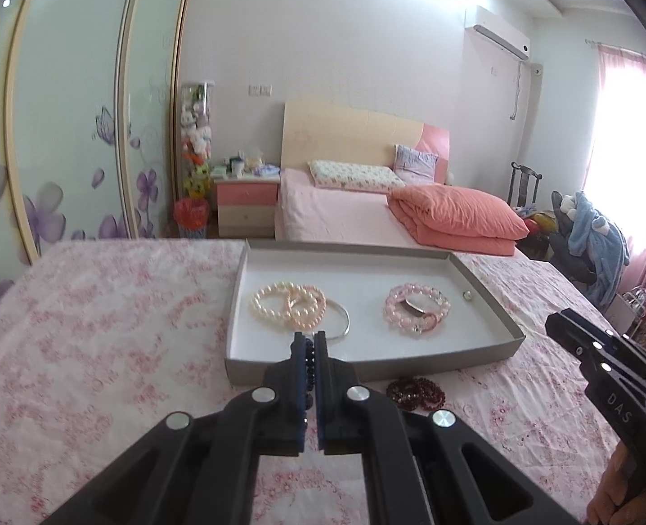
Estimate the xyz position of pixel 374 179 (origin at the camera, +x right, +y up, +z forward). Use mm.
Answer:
(360, 575, 1843)

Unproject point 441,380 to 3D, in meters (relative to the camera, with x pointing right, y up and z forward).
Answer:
(0.120, -0.117, 0.242)

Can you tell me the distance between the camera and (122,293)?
11.18 inches

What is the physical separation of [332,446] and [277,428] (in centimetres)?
1.6

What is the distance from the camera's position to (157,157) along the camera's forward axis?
158.2 centimetres

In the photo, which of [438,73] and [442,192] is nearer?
[442,192]

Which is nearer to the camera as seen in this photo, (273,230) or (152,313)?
(152,313)

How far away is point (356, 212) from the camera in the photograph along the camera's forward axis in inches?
59.43

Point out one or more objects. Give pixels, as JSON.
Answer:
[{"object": "thin silver bangle", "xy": [340, 325]}]

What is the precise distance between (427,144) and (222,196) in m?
1.782

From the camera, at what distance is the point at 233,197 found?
6.122ft

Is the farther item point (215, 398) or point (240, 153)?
point (240, 153)

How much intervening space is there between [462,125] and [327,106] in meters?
1.354

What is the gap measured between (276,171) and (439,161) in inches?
57.21

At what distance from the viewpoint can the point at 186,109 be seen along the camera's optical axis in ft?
5.261

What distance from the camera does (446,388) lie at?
23.3 centimetres

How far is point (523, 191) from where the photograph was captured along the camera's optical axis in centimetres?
213.3

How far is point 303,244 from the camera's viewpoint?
38.7cm
